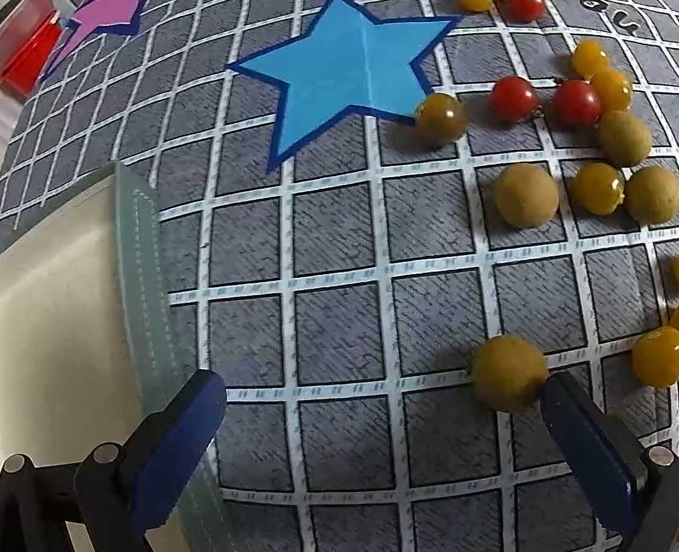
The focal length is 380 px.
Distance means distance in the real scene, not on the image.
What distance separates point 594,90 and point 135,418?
258 mm

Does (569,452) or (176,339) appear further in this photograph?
(176,339)

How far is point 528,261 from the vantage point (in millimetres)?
134

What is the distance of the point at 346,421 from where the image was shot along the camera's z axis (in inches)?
5.28

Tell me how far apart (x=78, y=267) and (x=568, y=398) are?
9.19 inches

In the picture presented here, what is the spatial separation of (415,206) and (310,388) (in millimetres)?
83

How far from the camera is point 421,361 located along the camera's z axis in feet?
0.440

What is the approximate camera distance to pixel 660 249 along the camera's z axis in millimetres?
120

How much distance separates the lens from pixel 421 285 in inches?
5.52

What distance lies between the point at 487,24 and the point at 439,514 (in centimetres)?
24.0

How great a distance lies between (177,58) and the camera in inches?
8.23

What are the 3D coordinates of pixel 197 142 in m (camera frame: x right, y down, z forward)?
(-0.077, -0.070, 0.183)

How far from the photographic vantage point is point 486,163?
0.146 meters

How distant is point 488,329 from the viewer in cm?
13.2

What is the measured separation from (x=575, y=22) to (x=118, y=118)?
0.296m

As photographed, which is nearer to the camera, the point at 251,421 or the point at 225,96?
the point at 251,421

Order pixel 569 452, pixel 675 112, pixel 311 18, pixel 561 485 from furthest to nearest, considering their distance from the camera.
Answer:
pixel 311 18 → pixel 675 112 → pixel 561 485 → pixel 569 452

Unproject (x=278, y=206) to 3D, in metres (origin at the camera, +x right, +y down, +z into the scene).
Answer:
(-0.027, -0.030, 0.162)

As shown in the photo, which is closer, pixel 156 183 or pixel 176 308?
pixel 176 308

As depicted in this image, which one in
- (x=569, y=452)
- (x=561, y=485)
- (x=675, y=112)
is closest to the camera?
(x=569, y=452)

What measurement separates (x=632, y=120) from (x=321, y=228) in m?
0.144

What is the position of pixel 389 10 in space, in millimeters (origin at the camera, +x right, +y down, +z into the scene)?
(25, -155, 181)

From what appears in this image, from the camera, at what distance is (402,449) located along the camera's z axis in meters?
0.128
